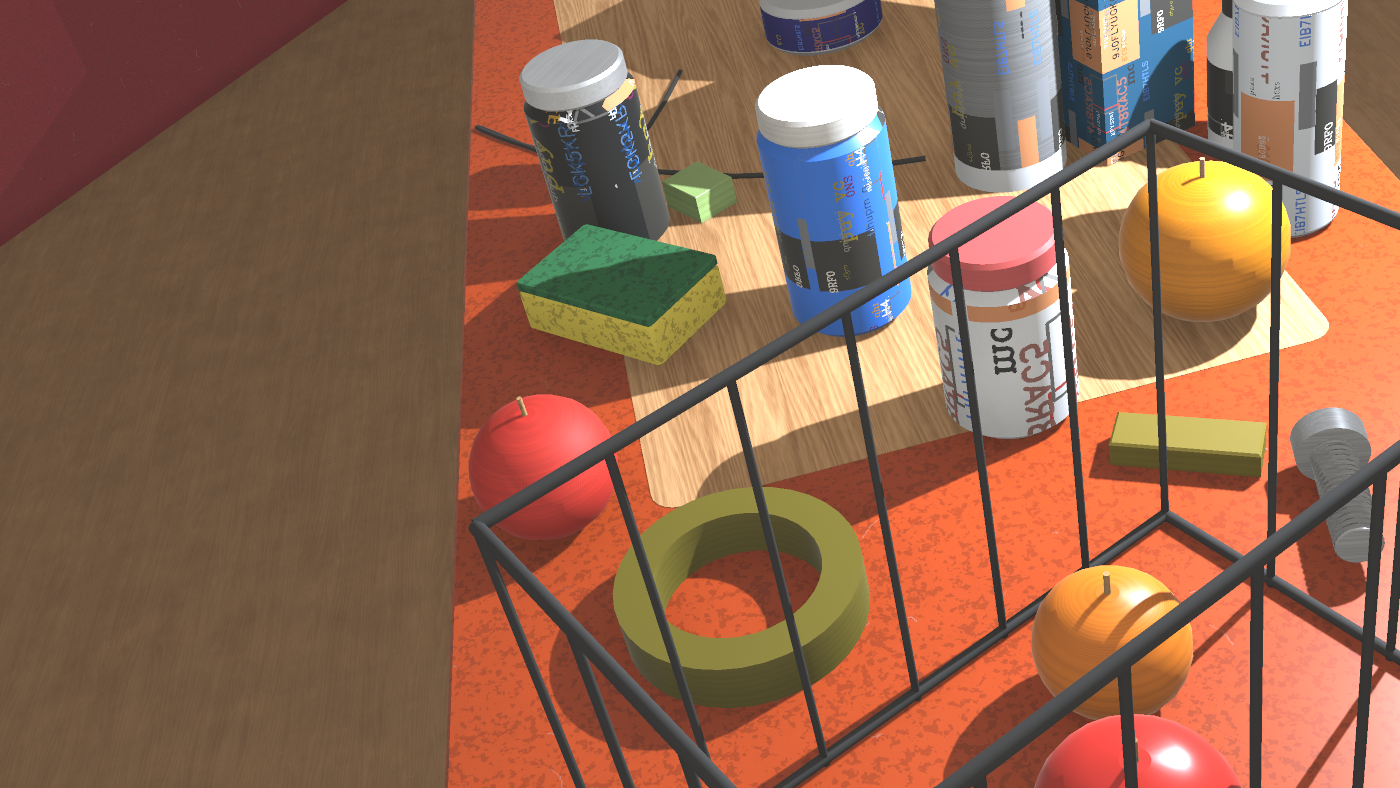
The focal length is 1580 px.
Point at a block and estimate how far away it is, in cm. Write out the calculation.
Pixel: (699, 191)
Edge pixels: (673, 207), (727, 175)
Size in the image = √((727 - 673)² + (207 - 175)²) = 63 px
True size ≈ 3.9 cm
Distance from the camera = focal length · true size / size in the image = 1580 · 3.9 / 63 = 97.8 cm
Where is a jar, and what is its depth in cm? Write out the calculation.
Pixel: (832, 193)
Edge pixels: (769, 202), (893, 176)
Size in the image = √((893 - 769)² + (202 - 176)²) = 127 px
True size ≈ 6.4 cm
Distance from the camera = focal length · true size / size in the image = 1580 · 6.4 / 127 = 79.6 cm
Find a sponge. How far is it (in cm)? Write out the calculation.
Pixel: (623, 293)
Edge pixels: (530, 271), (711, 316)
Size in the image = √((711 - 530)² + (316 - 271)²) = 187 px
True size ≈ 10.8 cm
Distance from the camera = focal length · true size / size in the image = 1580 · 10.8 / 187 = 91.3 cm
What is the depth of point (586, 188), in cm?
91.7
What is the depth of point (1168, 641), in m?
0.586
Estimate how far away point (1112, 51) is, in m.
0.883
